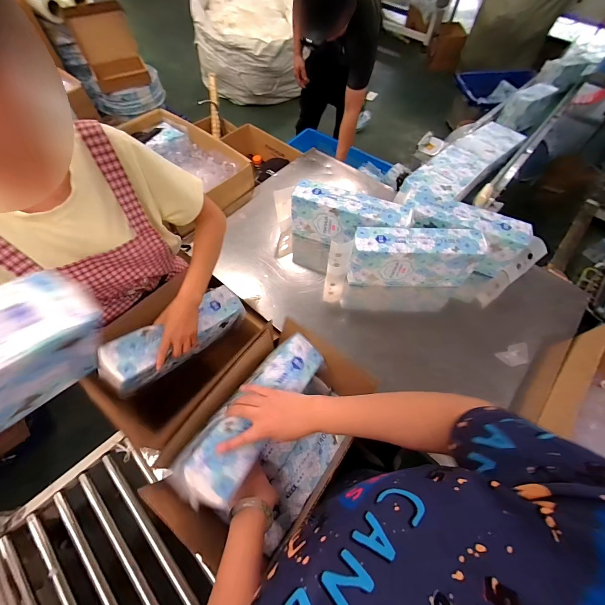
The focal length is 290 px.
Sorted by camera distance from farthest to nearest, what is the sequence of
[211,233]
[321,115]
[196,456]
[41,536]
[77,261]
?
[321,115]
[41,536]
[211,233]
[77,261]
[196,456]

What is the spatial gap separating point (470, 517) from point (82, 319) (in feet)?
1.453

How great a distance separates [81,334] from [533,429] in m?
0.517

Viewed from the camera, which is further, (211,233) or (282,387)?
(211,233)

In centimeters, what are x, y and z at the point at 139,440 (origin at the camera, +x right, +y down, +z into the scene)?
(-30.1, 25.5, 53.7)

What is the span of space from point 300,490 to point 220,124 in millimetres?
1853

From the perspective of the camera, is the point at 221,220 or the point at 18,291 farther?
the point at 221,220

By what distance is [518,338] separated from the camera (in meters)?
0.884

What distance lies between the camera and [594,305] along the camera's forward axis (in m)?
1.576

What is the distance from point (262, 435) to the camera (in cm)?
49.4

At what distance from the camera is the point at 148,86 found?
2.211 meters

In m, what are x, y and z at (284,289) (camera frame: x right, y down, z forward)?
(-0.056, -0.040, 0.892)

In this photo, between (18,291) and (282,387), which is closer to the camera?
(18,291)

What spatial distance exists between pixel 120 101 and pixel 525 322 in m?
2.872

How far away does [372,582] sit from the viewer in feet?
0.776

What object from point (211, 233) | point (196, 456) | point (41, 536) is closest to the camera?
point (196, 456)

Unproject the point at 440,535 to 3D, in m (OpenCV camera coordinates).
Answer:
(0.111, 0.187, 0.233)

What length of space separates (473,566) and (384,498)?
0.097 meters

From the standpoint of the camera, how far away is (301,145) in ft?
5.752

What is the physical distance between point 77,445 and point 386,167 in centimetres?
218.5

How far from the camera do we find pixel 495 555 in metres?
0.205

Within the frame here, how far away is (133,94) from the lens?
2186 mm

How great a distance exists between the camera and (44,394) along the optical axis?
1.263 feet
